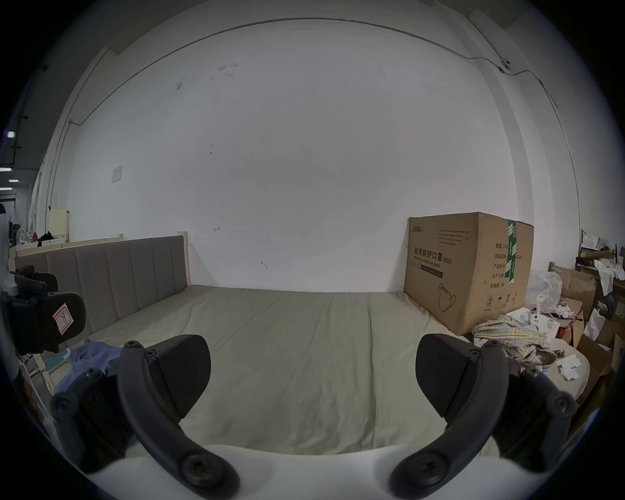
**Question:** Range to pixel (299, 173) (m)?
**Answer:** 1.065 m or so.

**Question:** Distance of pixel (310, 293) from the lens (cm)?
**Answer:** Pixel (310, 293) sits about 110.3 cm away.

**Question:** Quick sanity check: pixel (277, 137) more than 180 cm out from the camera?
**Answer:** no

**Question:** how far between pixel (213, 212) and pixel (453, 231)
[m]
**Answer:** The distance is about 1.352 m.

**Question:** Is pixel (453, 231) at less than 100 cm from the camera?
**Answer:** yes

